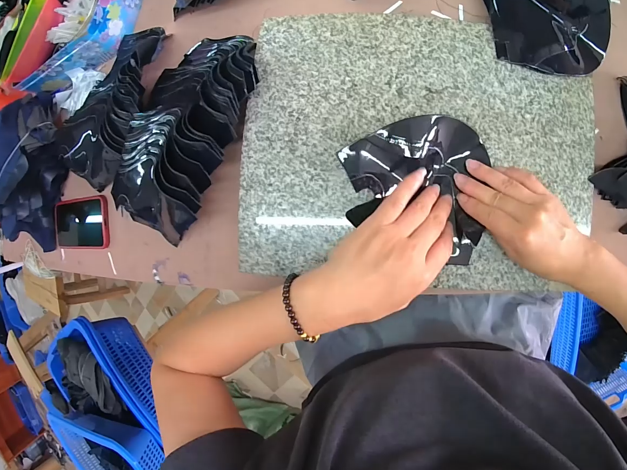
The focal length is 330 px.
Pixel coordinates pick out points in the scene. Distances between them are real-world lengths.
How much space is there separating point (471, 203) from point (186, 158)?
0.298 m

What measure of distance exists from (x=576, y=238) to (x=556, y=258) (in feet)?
0.106

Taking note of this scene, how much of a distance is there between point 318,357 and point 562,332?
0.629 m

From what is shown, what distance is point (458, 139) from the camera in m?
0.298

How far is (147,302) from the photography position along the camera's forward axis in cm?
122.3

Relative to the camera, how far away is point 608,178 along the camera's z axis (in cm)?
25.4

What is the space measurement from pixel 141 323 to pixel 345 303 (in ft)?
4.177

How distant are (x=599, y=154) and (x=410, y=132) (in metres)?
0.248

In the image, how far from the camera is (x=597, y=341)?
0.622 m

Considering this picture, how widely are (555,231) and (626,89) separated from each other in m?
0.237

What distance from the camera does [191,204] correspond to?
345 millimetres

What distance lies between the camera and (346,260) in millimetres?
265

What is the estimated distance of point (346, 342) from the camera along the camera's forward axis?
388 millimetres

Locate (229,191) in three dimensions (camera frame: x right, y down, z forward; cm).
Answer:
(-10.3, -5.1, 39.3)

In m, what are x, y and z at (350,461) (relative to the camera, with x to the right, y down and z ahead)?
(0.016, 0.155, 0.190)

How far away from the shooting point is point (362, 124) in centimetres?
32.3

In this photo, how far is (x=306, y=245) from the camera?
35.2 centimetres

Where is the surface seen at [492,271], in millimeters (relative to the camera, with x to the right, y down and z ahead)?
(185, 39, 309)
